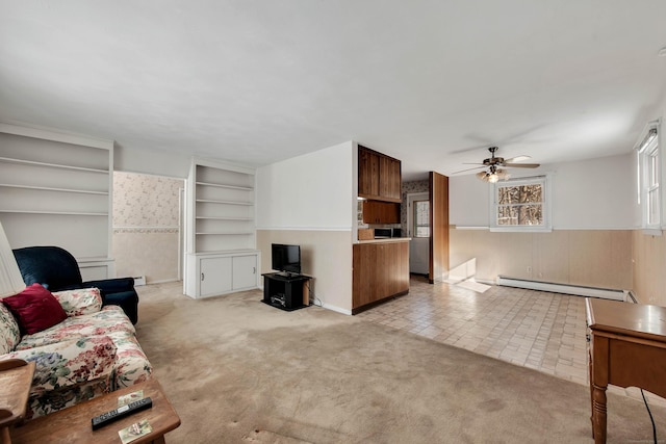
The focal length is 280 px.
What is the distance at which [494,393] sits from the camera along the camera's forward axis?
2055 millimetres

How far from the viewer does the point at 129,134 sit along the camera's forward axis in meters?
3.70

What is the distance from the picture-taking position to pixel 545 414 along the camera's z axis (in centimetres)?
183

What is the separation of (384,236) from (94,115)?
486 centimetres

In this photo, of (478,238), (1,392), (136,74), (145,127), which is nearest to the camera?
(1,392)

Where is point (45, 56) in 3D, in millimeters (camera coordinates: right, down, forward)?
(-2075, -1193, 2006)

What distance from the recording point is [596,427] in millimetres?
1408

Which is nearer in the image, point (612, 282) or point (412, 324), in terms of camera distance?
point (412, 324)

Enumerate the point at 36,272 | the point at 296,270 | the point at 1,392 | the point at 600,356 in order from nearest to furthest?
1. the point at 1,392
2. the point at 600,356
3. the point at 36,272
4. the point at 296,270

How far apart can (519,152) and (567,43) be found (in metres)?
3.05

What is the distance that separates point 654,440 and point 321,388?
1.99 meters

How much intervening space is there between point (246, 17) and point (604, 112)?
11.9 ft

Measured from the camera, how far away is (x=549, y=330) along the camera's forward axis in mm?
3318

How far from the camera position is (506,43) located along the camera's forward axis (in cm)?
184

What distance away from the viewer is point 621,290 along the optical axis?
15.3ft

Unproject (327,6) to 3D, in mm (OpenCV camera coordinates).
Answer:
(-32, -1200, 1550)

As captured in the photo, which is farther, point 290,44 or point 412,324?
point 412,324

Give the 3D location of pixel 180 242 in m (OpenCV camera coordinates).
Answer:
(-3.55, 0.49, 6.48)

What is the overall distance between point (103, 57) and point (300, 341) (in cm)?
297

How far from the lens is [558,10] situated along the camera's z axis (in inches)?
61.7

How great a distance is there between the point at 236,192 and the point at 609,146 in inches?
251

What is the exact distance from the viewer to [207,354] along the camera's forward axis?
269 cm

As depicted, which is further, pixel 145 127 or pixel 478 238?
pixel 478 238
